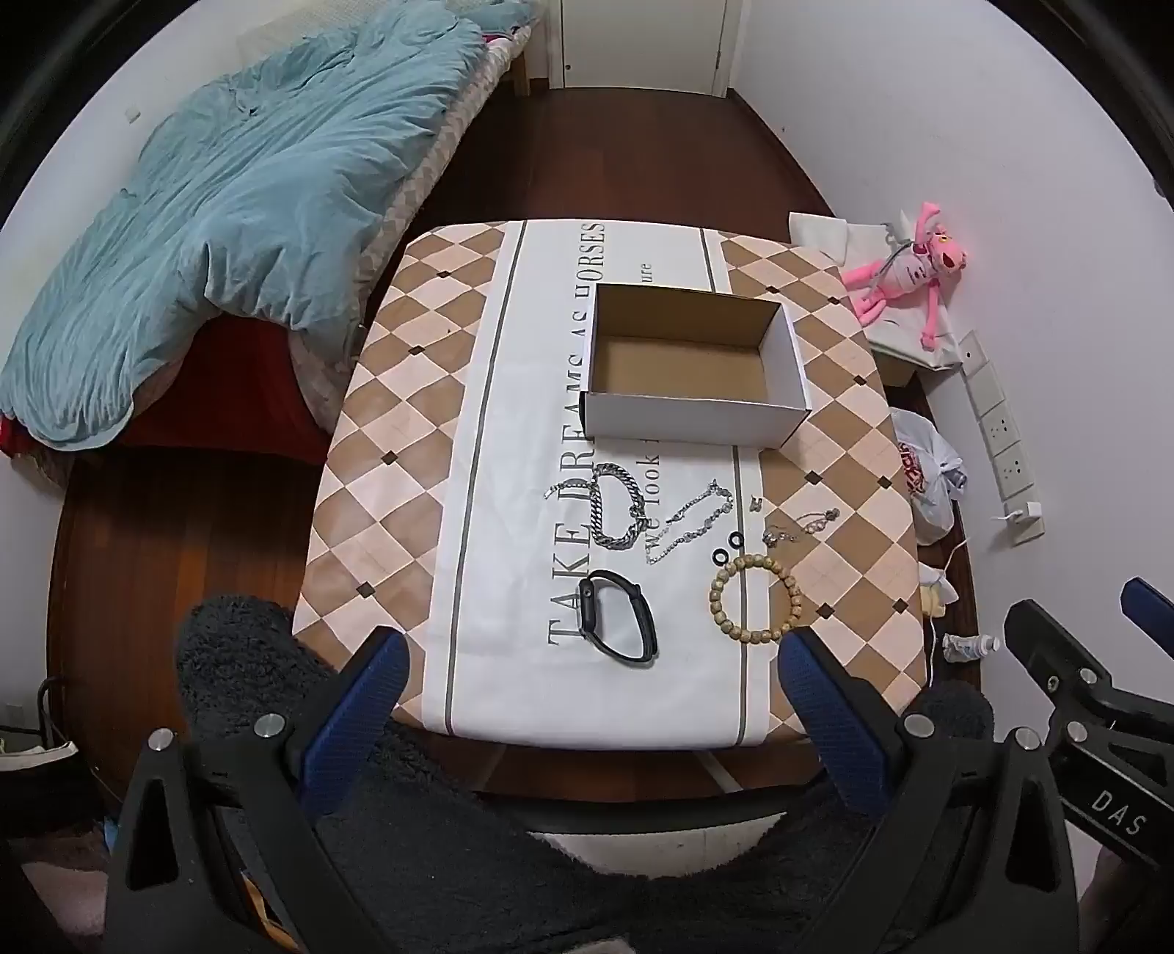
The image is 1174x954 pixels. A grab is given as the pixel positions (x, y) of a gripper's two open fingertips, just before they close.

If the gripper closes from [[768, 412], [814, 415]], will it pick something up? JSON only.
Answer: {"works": false, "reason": "off_balance"}

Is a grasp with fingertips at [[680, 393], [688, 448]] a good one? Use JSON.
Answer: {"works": true}

